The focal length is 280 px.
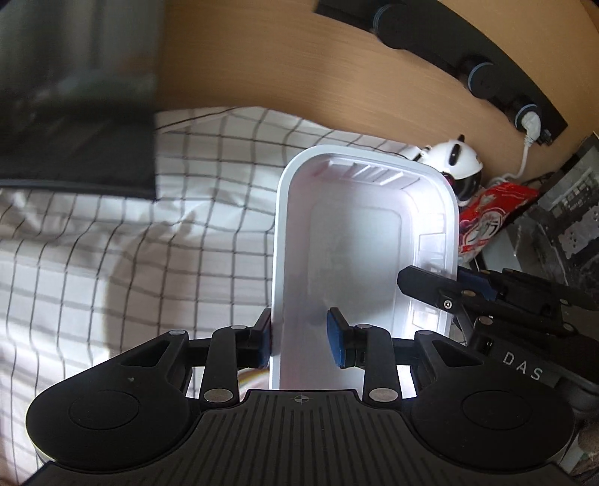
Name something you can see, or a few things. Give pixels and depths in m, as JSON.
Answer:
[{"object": "white rectangular plastic bin", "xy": [359, 239], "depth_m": 0.171}, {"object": "black socket strip", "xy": [487, 71], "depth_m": 0.255}, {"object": "checked cloth", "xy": [112, 262], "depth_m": 0.283}]

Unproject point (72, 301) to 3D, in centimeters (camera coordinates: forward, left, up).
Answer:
(24.2, 26.6, -6.3)

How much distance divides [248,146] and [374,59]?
0.690 feet

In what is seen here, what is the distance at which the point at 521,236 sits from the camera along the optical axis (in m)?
0.473

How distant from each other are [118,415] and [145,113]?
25.3 centimetres

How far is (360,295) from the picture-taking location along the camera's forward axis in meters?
0.168

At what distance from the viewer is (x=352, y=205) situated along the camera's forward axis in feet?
0.557

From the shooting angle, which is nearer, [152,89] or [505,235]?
[152,89]

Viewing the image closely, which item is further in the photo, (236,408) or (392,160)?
(392,160)

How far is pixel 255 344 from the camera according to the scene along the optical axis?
0.331 ft

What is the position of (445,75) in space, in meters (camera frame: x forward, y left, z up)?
(0.300, -0.202, 0.241)

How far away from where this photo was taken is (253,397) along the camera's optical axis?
6.1 centimetres

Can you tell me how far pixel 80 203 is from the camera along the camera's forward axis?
32.9cm

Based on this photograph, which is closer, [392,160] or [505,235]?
[392,160]

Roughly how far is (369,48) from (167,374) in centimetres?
37.2

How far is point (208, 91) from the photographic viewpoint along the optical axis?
0.997ft

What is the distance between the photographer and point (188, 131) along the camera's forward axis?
330 millimetres

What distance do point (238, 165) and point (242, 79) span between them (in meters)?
0.119
